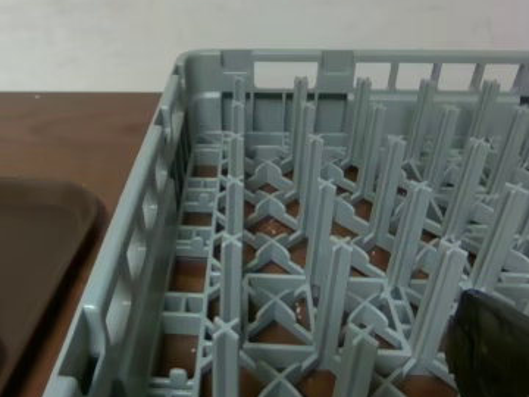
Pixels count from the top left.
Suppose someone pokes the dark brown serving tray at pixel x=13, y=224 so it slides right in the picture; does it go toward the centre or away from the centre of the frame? toward the centre
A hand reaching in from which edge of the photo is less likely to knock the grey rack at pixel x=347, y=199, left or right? left
